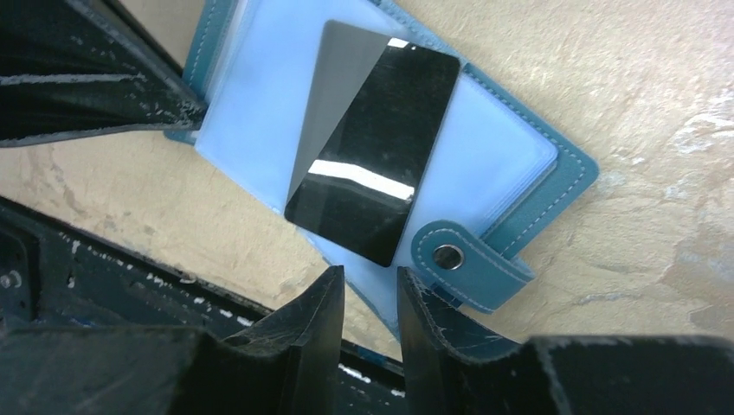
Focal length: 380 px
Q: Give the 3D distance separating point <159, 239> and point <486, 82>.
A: 20.5cm
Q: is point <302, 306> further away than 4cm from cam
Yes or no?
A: yes
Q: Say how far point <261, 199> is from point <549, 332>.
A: 13.5cm
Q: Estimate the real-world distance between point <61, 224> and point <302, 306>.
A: 26.9cm
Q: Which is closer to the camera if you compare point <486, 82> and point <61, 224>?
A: point <486, 82>
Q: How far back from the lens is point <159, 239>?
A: 22.7cm
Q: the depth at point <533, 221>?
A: 13.1cm
